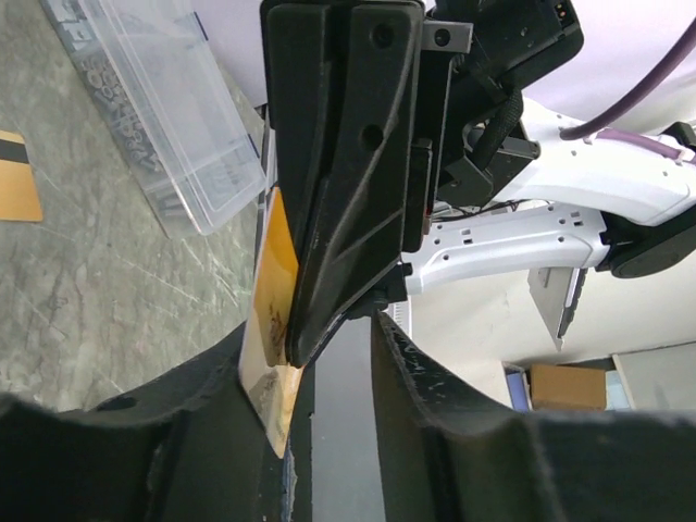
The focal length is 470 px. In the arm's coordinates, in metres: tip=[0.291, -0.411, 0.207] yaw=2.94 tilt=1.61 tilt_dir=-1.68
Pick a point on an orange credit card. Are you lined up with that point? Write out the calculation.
Orange credit card: pixel (271, 285)
Where the gripper would land, going straight down: (304, 324)
Error right in the image: about -0.020 m
Error up in the image: about 0.001 m
Image right, in the arm's axes = (cos(yaw), sin(yaw)) = (cos(2.94), sin(2.94)) = (-0.980, 0.200)
Image up, in the arm's axes = (-sin(yaw), cos(yaw)) = (-0.200, -0.980)
Move = error right * image right + error up * image up = -0.020 * (-0.980, 0.200) + 0.001 * (-0.200, -0.980) = (0.019, -0.005) m
Target = tip + move = (0.291, -0.411) + (0.019, -0.005) = (0.310, -0.416) m
Length of the move = sqrt(0.019^2 + (-0.005)^2) = 0.01965 m
Lined up (within 0.02 m)? 0.01965 < 0.02, so yes
